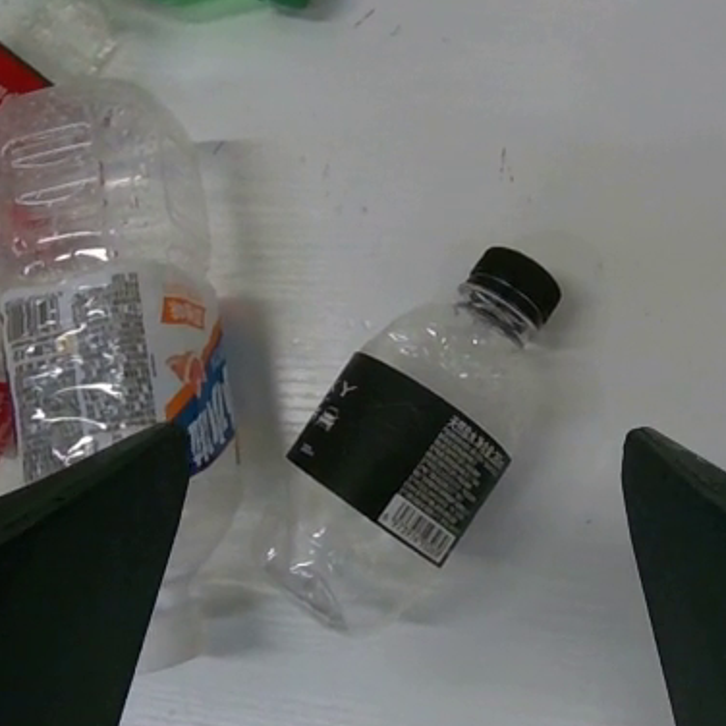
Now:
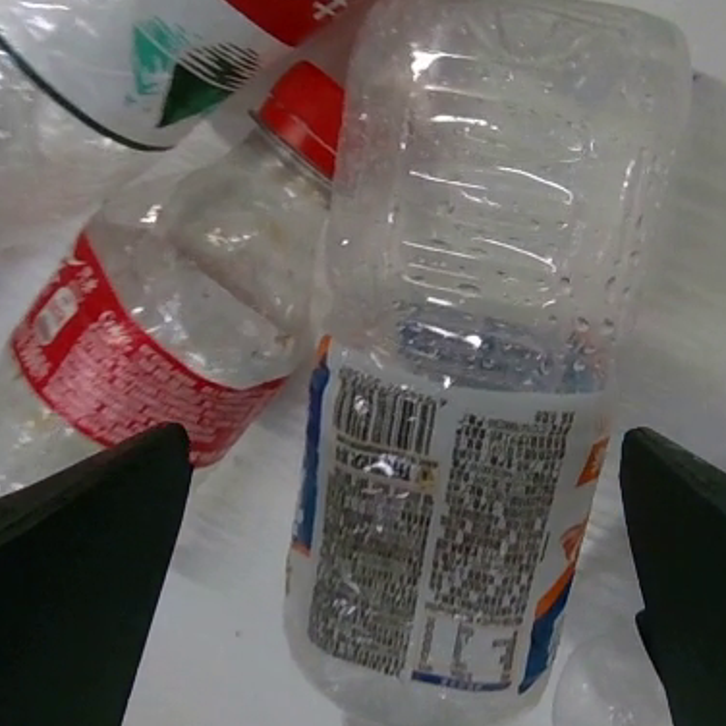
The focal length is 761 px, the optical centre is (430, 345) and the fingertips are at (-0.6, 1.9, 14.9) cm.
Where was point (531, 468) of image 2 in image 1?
[121, 310]
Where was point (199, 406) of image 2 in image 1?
out of view
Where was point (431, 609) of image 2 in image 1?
[93, 432]
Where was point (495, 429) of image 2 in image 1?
[91, 295]
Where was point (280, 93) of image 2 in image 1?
out of view
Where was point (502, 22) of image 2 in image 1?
[39, 106]
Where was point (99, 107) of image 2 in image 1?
out of view
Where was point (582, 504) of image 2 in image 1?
[177, 341]
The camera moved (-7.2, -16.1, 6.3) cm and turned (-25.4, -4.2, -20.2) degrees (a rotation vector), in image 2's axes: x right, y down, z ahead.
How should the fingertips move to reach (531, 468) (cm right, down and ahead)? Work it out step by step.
In image 1: (121, 310)
Lens distortion: small
With the camera's turn undone = (121, 310) rotated by (25.4, 4.2, 20.2) degrees = (239, -164)
Parallax in y = -164 - 468 = -632 px
Pixels from centre = -164 - 345 = -509 px
Depth = (focal length * move down - pixels from centre * move ahead) / parallax = (761 * (-16.1) - (-509) * 6.3) / (-632) = (-12252.1 - (-3206.7)) / (-632) = -9045.4 / (-632) = 14.3 cm
Right of the camera = (x - centre x) * depth / focal length = (531 - 430) * 14.3 / 761 = 1.9 cm
Down from the camera = (y - centre y) * depth / focal length = (468 - 345) * 14.3 / 761 = 2.3 cm
From the fingertips = (right, down, depth) - fingertips = (1.9, 2.3, 14.3) - (-0.6, 1.9, 14.9) = (2.5, 0.4, -0.6) cm
Between the fingers? maybe
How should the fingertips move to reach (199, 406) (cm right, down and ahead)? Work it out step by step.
In image 1: out of view, so can't triangulate
Depth ~ 17.2 cm
Right of the camera = (x - centre x) * depth / focal length = (199 - 430) * 17.2 / 761 = -5.2 cm
Down from the camera = (y - centre y) * depth / focal length = (406 - 345) * 17.2 / 761 = 1.4 cm
From the fingertips = (right, down, depth) - fingertips = (-5.2, 1.4, 17.2) - (-0.6, 1.9, 14.9) = (-4.6, -0.5, 2.3) cm
Between the fingers? no
